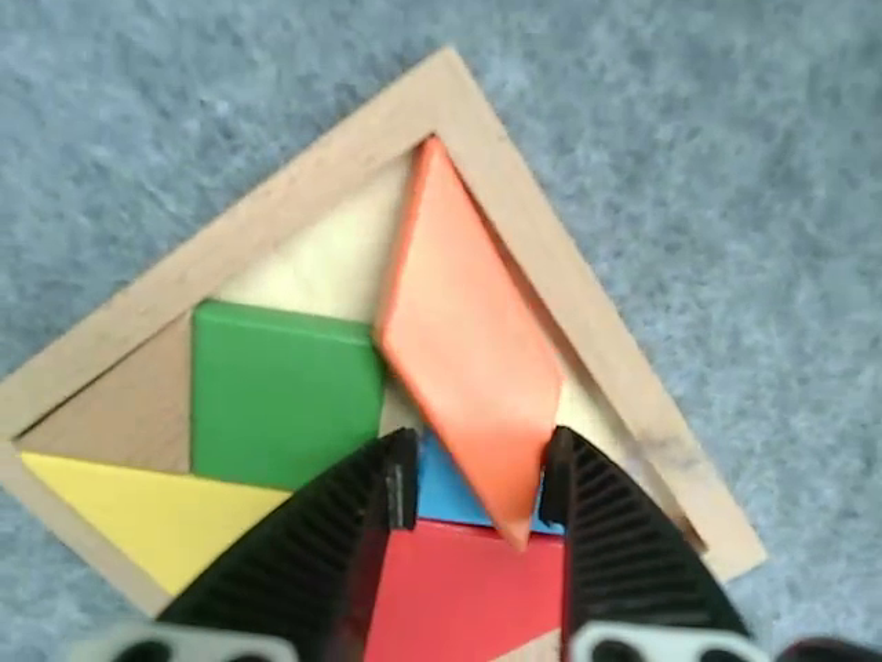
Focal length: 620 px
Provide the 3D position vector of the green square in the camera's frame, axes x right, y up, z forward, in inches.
[-1.3, -0.5, 4.5]
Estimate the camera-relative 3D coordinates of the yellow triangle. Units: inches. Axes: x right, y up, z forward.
[-2.4, -1.4, 4.9]
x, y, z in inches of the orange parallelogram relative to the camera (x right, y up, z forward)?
[0.0, -0.1, 4.2]
